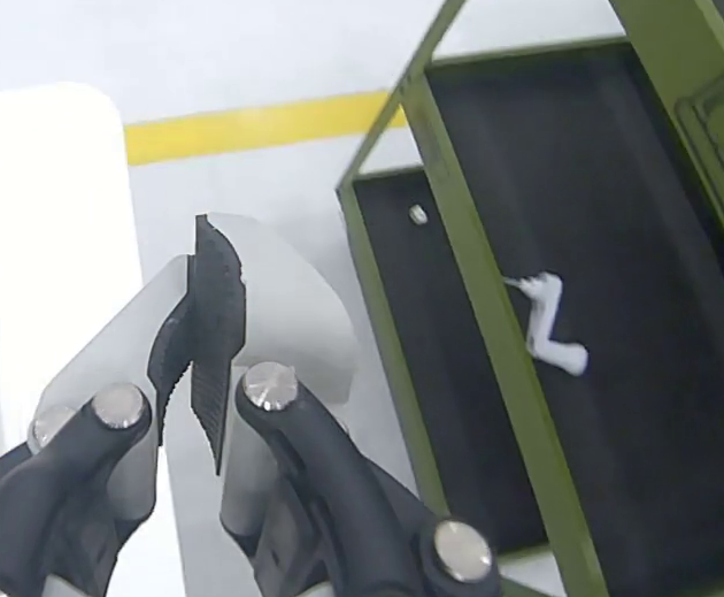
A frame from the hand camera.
The distance between the lens and point 532,467 is 66.8 cm.
The distance from the camera to point 486,591 is 7.2 cm.
The estimated distance from point 587,288 to point 371,22 is 85.6 cm.
Of point 362,254 and point 587,288, nearest the camera position is point 587,288.
The real-world distance between point 151,211 and point 532,467 is approximately 78.2 cm.
Point 7,429 and point 362,254 are 71.4 cm apart.
